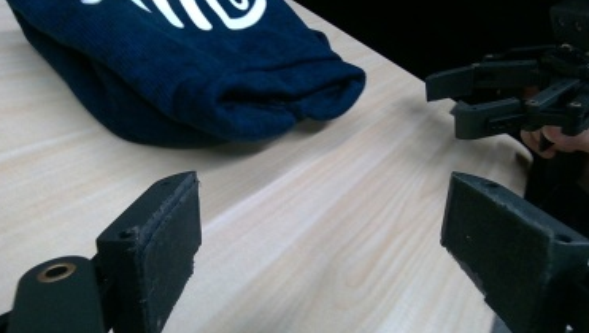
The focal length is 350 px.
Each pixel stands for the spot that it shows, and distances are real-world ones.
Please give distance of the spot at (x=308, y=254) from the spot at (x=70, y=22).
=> 6.8 inches
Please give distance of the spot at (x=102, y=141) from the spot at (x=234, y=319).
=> 4.7 inches
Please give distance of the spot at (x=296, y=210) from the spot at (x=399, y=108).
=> 7.2 inches
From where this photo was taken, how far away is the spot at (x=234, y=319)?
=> 5.5 inches
